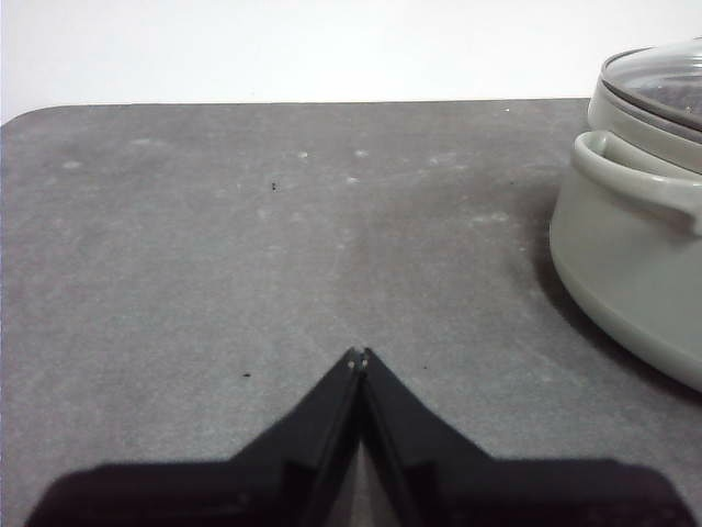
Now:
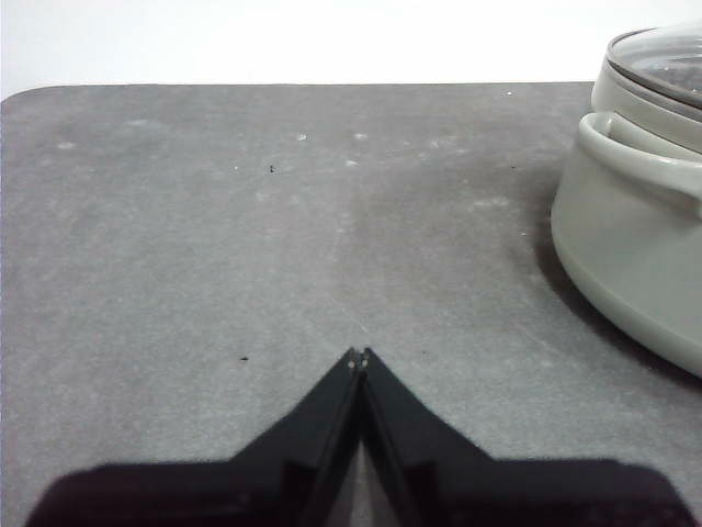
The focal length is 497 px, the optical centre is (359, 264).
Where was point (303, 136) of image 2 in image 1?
[304, 154]
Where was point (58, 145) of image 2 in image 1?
[63, 164]
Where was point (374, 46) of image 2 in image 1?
[374, 65]
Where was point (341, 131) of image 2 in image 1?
[342, 148]
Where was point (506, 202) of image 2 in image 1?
[505, 218]
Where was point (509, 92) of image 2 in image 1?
[507, 109]
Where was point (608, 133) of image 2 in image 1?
[602, 151]
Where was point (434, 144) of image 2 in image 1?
[434, 161]
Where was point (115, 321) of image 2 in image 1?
[119, 338]
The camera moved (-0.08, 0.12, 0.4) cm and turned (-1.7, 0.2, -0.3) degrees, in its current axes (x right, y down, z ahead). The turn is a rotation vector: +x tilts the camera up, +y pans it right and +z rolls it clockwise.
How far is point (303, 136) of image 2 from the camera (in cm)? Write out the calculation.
Match in image 1: (304, 154)
Lens distortion: small
Corrected for the turn = (304, 154) rotated by (1.7, -0.2, 0.3) degrees = (302, 138)
Shift in y = 138 - 136 = 2 px, too small to triangulate
Depth ≈ 53.5 cm
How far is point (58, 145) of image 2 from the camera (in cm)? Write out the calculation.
Match in image 1: (63, 164)
Lens distortion: small
Corrected for the turn = (63, 164) rotated by (1.7, -0.2, 0.3) degrees = (59, 147)
Shift in y = 147 - 145 = 2 px, too small to triangulate
Depth ≈ 49.8 cm
